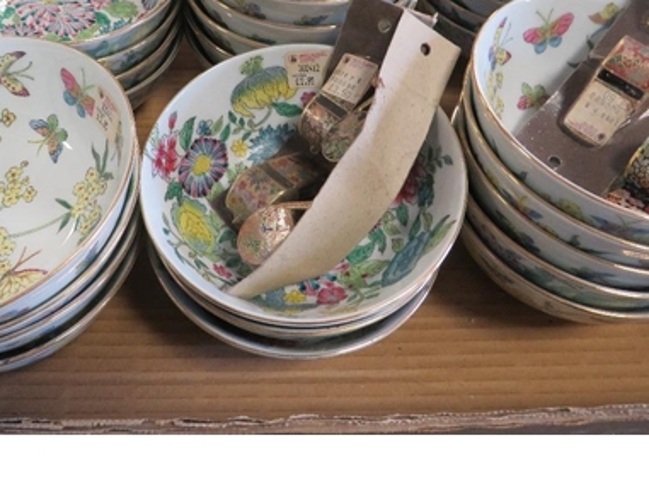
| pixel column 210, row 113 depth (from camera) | 50.8 cm |
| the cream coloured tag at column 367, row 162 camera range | 46.2 cm |
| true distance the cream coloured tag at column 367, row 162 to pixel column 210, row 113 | 9.0 cm |
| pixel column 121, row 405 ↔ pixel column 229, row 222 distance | 9.9 cm |
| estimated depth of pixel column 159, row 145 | 47.6 cm |
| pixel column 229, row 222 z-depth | 49.1 cm |
